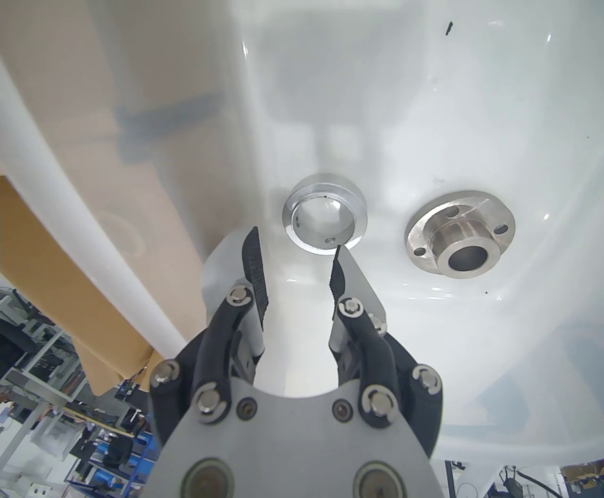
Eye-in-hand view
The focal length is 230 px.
How far back from the lens is the spot at pixel <338, 102>?

roughly 102 millimetres

How far back from the lens is the shaft collar @ <330, 185>?

roughly 124 millimetres

How far back from the lens is the flanged hub @ <425, 236>?

roughly 129 millimetres

How far back from the lens is the spot at pixel <516, 232>?

roughly 124 millimetres

How far back from the lens is the spot at pixel <488, 161>?

roughly 105 millimetres

How far back from the lens is the spot at pixel <109, 178>?

roughly 57 millimetres

The spot at pixel <69, 363> — depth?

roughly 3041 millimetres

What's the distance between the flanged hub @ <425, 236> and the shaft collar @ <330, 185>?

roughly 62 millimetres

